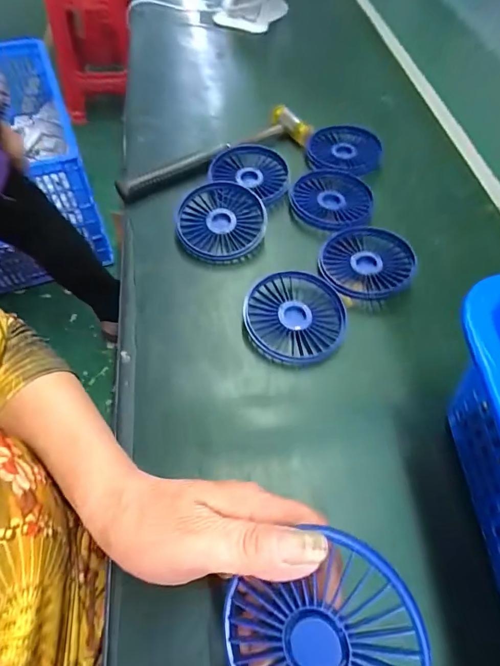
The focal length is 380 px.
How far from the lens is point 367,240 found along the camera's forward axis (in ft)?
1.275

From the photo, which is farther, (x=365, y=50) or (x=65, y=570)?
(x=365, y=50)

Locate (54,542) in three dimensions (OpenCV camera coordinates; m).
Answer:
(-0.105, 0.113, 0.206)

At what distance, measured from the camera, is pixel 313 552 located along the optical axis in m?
0.163

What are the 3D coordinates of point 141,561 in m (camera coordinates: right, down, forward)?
(-0.050, 0.105, 0.176)

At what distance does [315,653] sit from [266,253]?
30.6 cm

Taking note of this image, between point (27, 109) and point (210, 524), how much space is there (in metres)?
1.463

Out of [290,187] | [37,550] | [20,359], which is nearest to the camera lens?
[37,550]

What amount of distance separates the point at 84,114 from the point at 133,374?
5.118 feet

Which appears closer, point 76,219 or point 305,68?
point 305,68

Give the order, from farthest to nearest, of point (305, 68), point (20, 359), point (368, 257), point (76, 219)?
point (76, 219)
point (305, 68)
point (368, 257)
point (20, 359)

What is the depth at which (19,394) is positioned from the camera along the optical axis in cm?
26.1

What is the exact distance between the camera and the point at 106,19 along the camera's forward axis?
4.248ft

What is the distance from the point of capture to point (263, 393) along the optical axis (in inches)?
11.86

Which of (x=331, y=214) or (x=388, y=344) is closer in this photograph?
(x=388, y=344)

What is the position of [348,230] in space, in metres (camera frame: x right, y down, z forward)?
(0.100, -0.104, 0.388)

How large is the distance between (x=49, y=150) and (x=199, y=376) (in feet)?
4.045

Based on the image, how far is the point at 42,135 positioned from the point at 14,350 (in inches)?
47.07

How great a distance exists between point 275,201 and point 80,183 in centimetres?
80.2

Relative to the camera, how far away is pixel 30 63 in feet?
3.682

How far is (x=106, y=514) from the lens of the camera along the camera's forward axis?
0.618 ft

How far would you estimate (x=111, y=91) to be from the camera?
1384 millimetres

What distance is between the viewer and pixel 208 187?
0.391 metres
